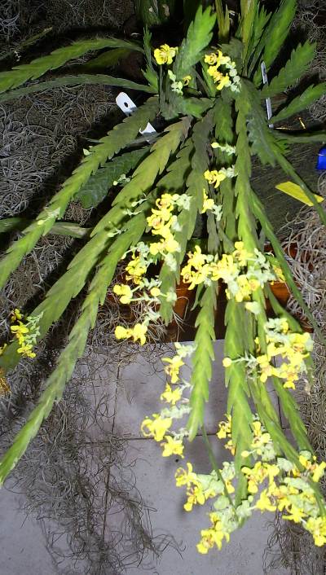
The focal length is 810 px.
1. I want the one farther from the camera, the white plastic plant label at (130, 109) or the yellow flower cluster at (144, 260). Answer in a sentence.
Of the white plastic plant label at (130, 109) and the yellow flower cluster at (144, 260), the one farther from the camera is the white plastic plant label.
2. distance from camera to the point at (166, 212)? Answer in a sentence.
From the lens, the point at (166, 212) is about 878 mm away.
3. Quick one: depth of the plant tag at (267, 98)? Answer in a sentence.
From the viewpoint of this photo, the plant tag at (267, 98) is 1157 mm away.
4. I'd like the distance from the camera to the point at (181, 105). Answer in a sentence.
From the lens, the point at (181, 105) is about 1050 mm away.
